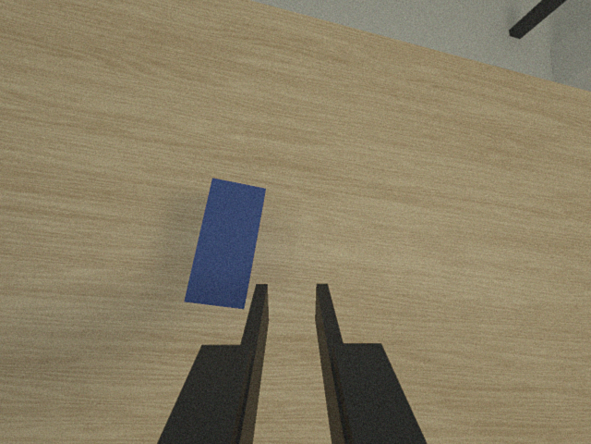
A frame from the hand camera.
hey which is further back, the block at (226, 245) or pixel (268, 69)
Pixel (268, 69).
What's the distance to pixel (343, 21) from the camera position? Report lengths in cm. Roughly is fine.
About 118 cm.
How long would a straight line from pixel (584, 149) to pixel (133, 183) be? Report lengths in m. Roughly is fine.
About 0.50 m.
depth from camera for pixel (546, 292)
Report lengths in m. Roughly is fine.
About 0.25 m.
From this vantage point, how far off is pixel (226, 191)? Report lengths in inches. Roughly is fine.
About 6 in.
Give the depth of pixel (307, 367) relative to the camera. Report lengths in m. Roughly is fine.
About 0.20 m.
